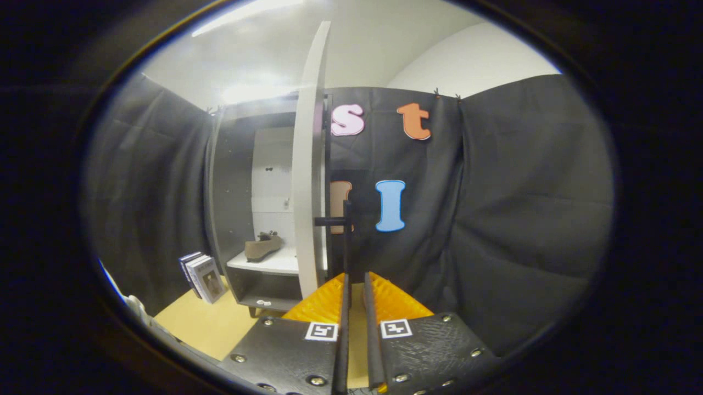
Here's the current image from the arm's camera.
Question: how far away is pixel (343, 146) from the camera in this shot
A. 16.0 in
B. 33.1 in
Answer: B. 33.1 in

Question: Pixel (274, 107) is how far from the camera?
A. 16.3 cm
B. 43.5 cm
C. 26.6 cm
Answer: B. 43.5 cm

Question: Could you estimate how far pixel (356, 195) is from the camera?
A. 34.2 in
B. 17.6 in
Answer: A. 34.2 in

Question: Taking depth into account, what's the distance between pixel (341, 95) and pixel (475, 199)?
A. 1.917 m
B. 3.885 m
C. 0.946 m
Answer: C. 0.946 m

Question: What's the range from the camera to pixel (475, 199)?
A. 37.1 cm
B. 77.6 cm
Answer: B. 77.6 cm

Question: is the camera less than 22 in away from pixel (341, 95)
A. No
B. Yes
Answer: A. No

